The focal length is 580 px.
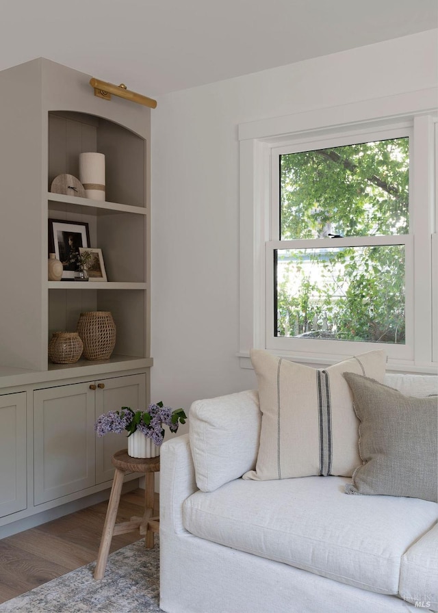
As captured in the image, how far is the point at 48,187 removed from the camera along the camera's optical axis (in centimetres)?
338

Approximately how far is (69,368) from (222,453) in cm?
128

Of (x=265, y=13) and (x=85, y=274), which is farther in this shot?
(x=85, y=274)

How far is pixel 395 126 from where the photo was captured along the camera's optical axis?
2.83 m

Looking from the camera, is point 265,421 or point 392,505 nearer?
point 392,505

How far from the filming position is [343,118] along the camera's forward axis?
2.88m

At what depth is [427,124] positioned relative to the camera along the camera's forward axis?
8.79ft

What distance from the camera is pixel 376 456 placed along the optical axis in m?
2.08

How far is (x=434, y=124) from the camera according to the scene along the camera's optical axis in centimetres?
271

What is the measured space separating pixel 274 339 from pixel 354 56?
1.51 metres

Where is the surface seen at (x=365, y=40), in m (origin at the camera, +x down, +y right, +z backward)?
(-1.27, 0.70, -2.77)

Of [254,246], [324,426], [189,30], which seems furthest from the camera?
[254,246]

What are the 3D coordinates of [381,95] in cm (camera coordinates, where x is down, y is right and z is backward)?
(-101, 78, -279)

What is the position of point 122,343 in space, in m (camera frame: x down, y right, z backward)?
(0.24, -0.63, -3.79)

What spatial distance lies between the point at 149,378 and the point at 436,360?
177cm

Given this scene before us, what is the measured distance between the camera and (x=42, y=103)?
302 centimetres

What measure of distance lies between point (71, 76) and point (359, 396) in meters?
2.29

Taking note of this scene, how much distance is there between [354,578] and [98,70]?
277 centimetres

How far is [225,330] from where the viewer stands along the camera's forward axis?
333cm

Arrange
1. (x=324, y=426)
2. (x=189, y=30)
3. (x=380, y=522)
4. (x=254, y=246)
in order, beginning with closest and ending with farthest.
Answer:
(x=380, y=522) → (x=324, y=426) → (x=189, y=30) → (x=254, y=246)

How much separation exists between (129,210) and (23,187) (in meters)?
0.65

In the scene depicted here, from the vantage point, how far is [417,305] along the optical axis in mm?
2713
